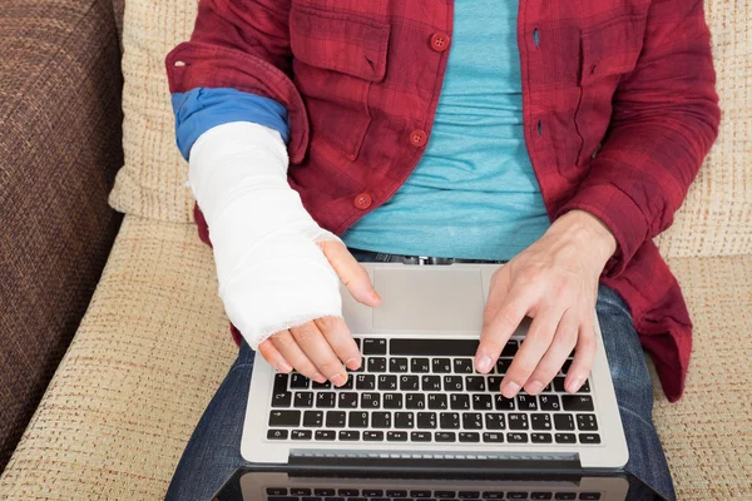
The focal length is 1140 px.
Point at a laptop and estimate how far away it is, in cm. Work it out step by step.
Location: (429, 395)
Opposite edges: (252, 383), (613, 402)
Size in pixels = sqrt((613 - 252)**2 + (402 - 383)**2) = 361 px
True size ~ 30.6 cm
Depth = focal length * true size / size in pixels = 1140 * 30.6 / 361 = 96.6 cm
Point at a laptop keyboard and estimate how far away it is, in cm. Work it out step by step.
Location: (428, 400)
Opposite edges: (272, 397), (593, 405)
Size in pixels = sqrt((593 - 272)**2 + (405 - 397)**2) = 321 px
True size ~ 27.2 cm
Depth = focal length * true size / size in pixels = 1140 * 27.2 / 321 = 96.6 cm
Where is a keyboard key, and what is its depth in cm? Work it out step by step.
Location: (433, 347)
Opposite edges: (389, 347), (476, 348)
Size in pixels = sqrt((476 - 389)**2 + (348 - 347)**2) = 87 px
True size ~ 7.7 cm
Depth = focal length * true size / size in pixels = 1140 * 7.7 / 87 = 100.9 cm
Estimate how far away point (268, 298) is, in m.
0.94
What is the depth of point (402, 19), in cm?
106.2
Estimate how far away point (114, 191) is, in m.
1.36
